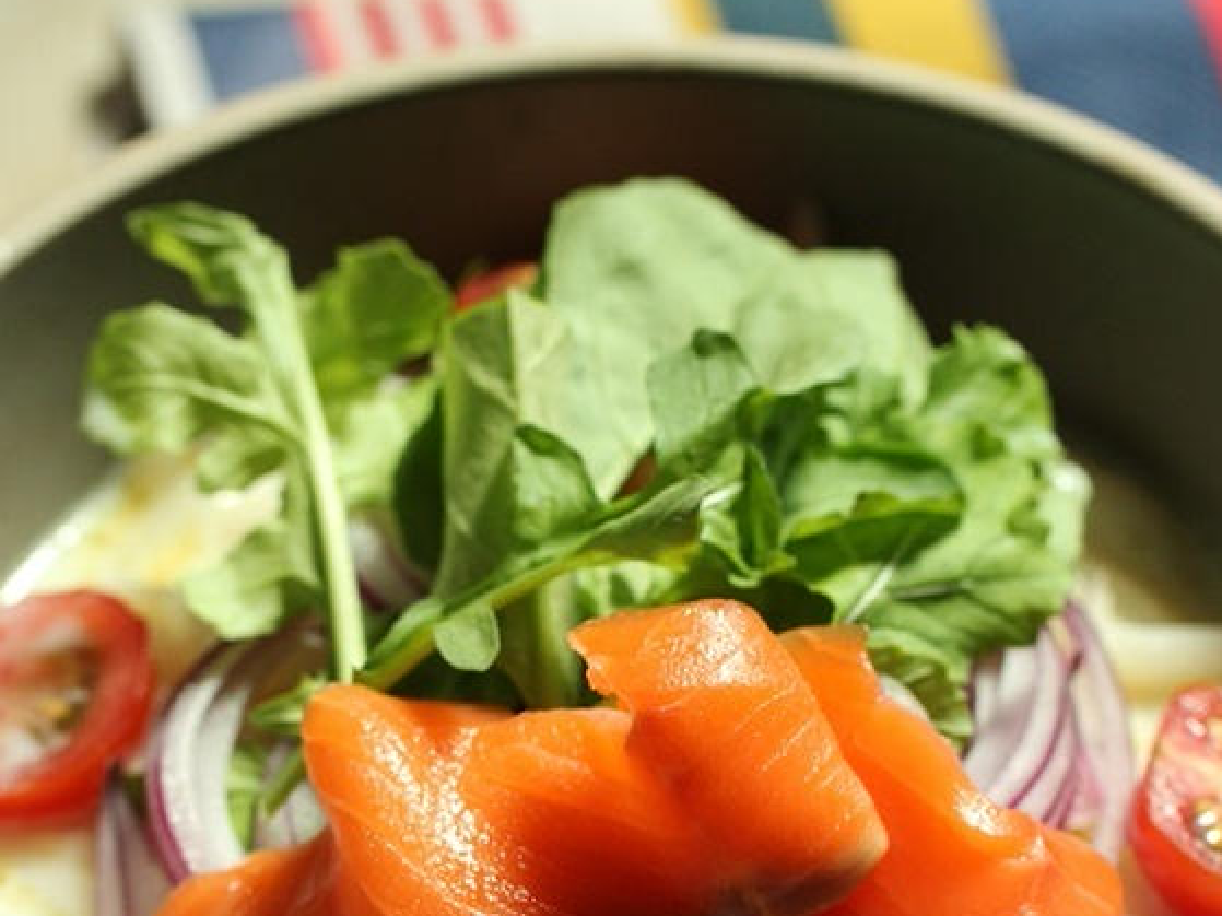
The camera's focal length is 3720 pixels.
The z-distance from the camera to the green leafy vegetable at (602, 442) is 0.42 meters.
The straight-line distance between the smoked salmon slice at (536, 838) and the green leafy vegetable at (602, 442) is 0.06 meters.
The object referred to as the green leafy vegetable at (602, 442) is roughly 0.11 meters long.
